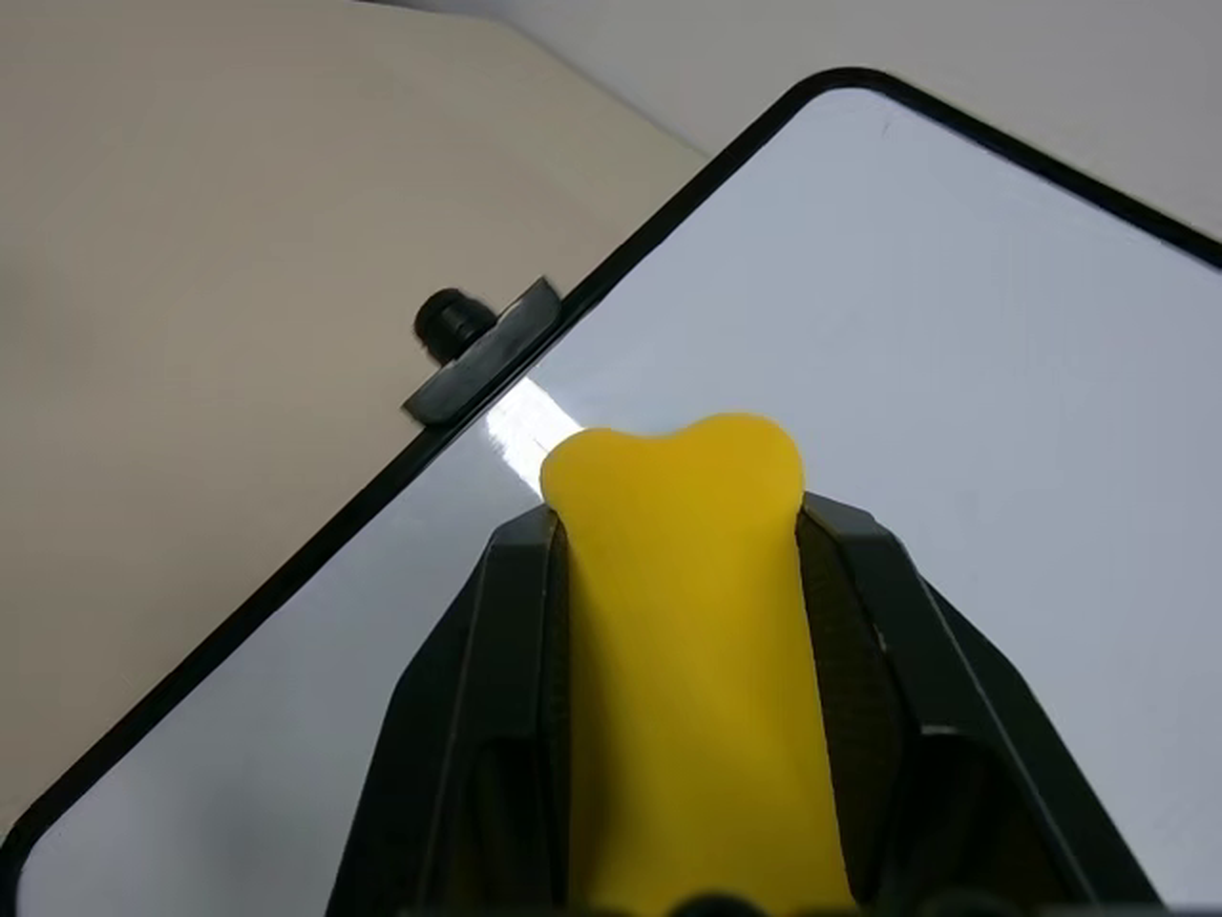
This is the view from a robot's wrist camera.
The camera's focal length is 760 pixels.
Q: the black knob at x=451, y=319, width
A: approx. 1.2 cm
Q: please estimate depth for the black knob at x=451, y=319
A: approx. 12.9 cm
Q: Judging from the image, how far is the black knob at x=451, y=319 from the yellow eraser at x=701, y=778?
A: approx. 8.3 cm
